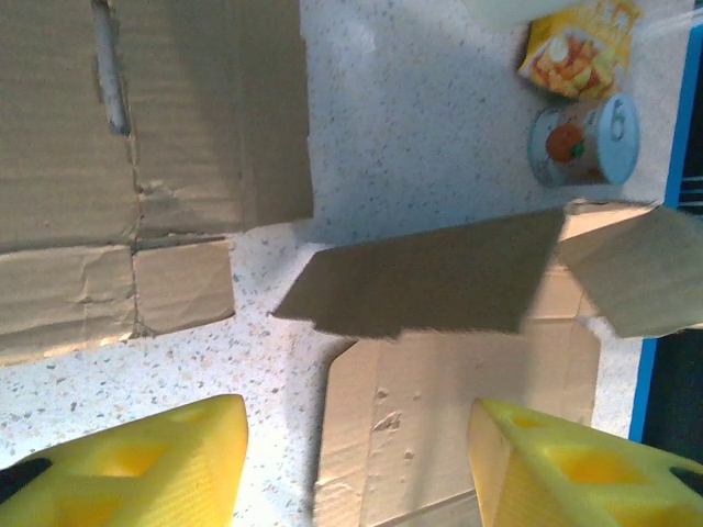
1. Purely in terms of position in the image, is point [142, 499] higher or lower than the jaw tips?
lower
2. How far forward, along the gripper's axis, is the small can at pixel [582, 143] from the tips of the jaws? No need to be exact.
~29cm
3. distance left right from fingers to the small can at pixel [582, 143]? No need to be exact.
18cm right
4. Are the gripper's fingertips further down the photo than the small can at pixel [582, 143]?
yes
